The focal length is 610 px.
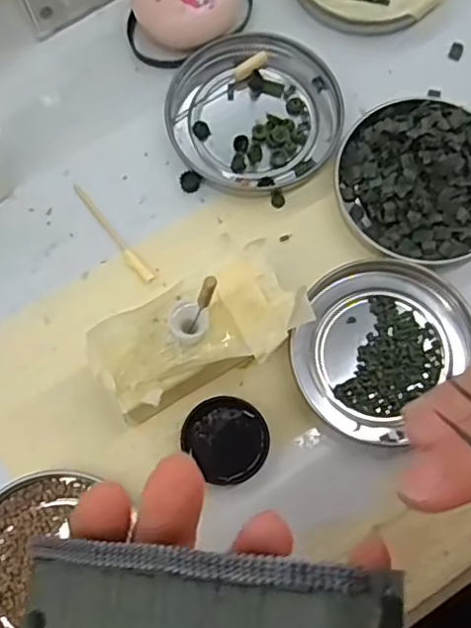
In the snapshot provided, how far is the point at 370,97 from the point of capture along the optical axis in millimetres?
303

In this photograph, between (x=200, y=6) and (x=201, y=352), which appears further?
(x=200, y=6)

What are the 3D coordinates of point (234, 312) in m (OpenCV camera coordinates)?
(-0.001, 0.000, 0.235)

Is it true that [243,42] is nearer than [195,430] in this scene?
No

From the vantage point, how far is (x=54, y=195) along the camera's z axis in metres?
0.285

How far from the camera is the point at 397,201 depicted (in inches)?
10.77

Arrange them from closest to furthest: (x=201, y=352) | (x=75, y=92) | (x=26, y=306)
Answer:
(x=201, y=352)
(x=26, y=306)
(x=75, y=92)

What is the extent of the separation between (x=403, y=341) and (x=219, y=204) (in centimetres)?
10.3

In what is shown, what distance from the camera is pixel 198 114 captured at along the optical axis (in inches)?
11.72

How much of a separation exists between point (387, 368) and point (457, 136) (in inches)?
4.08

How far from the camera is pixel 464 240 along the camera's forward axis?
0.276m

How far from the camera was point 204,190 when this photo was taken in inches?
11.27

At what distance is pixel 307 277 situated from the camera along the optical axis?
272mm

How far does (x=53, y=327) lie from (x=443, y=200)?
178mm

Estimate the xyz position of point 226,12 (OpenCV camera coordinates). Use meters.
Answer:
(-0.005, -0.137, 0.294)

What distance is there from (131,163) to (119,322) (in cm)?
9.6

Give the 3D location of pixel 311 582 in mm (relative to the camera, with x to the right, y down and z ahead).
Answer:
(16, 57, 123)

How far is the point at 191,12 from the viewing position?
0.290m

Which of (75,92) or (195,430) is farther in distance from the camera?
(75,92)

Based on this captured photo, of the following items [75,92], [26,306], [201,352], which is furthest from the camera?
[75,92]

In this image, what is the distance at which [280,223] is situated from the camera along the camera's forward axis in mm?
283

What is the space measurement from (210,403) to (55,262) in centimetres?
9.5

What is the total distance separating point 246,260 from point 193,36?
12.1cm
